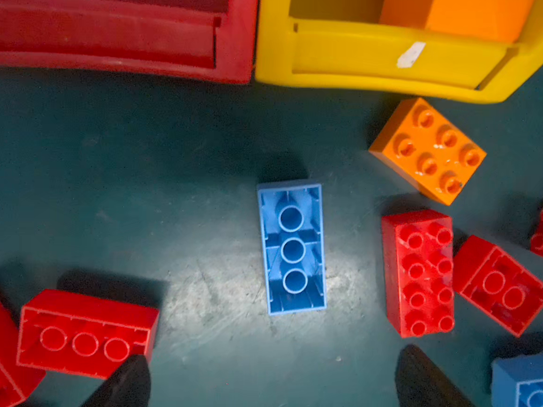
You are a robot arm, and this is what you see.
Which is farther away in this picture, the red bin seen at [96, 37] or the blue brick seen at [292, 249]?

The blue brick.

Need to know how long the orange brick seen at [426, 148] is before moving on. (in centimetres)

5 centimetres.

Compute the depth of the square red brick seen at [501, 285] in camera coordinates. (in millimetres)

179 millimetres.

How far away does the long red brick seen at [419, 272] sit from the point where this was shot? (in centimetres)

17 centimetres.

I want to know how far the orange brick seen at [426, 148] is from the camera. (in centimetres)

17 centimetres.

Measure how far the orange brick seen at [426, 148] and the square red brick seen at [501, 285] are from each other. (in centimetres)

9 centimetres.

